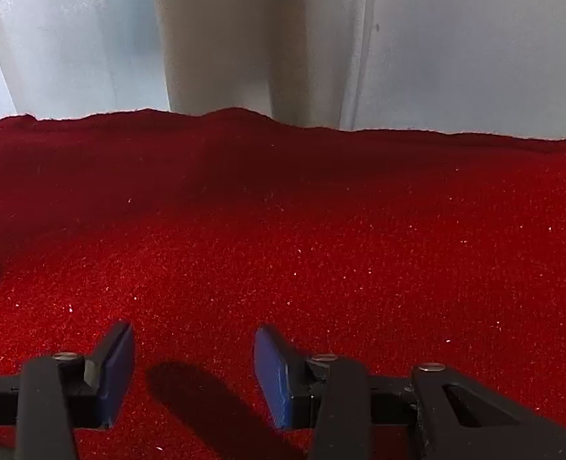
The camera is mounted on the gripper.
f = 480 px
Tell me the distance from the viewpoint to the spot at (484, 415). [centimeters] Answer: About 7.9 centimeters.
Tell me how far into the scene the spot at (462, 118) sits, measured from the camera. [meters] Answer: 0.435 meters from the camera.
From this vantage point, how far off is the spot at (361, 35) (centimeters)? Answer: It's about 40.1 centimeters away.
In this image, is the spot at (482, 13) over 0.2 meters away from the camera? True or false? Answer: True
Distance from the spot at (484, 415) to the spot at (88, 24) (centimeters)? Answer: ~48.8 centimeters
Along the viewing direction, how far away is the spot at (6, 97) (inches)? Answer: I'd estimate 19.9 inches.
